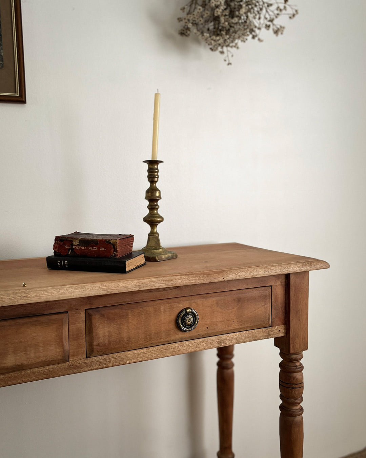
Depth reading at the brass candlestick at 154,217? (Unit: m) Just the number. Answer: 1.60
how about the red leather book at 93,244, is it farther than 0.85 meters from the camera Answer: yes
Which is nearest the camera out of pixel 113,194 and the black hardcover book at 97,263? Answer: black hardcover book at 97,263
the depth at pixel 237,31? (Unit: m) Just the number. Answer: 1.78
